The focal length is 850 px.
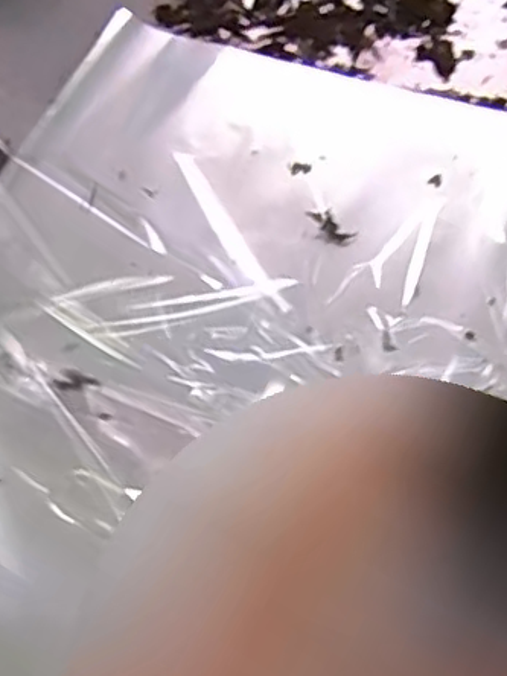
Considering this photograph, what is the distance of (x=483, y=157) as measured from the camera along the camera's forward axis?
572 millimetres

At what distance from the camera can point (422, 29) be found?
65.8cm

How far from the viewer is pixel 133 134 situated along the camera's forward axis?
594 mm

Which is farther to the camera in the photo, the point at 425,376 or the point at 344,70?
the point at 344,70

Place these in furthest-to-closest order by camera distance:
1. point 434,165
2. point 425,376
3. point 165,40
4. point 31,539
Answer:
1. point 165,40
2. point 434,165
3. point 31,539
4. point 425,376

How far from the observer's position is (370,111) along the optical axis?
0.61 m

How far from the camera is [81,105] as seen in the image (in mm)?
603

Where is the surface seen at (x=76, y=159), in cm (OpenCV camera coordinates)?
(-11.8, -11.9, 57.5)

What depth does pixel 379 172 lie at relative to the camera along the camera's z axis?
22.24 inches

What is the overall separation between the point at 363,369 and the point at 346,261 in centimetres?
14.5

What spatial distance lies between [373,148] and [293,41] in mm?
137

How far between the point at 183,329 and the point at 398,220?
0.20 meters

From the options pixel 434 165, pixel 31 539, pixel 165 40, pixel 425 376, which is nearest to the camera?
pixel 425 376

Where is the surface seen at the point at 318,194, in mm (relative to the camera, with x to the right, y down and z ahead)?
(43, -93, 548)

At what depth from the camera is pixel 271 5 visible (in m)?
0.69

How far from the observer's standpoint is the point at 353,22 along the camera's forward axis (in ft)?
2.20

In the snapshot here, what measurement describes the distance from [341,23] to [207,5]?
10.9 cm

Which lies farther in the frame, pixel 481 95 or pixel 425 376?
pixel 481 95

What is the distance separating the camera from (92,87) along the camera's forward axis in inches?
24.11

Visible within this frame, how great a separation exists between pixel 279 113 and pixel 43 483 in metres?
0.31

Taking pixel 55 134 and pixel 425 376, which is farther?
pixel 55 134

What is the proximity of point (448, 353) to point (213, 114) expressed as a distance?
0.969 feet

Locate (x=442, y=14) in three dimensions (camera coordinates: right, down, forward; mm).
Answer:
(148, -253, 664)
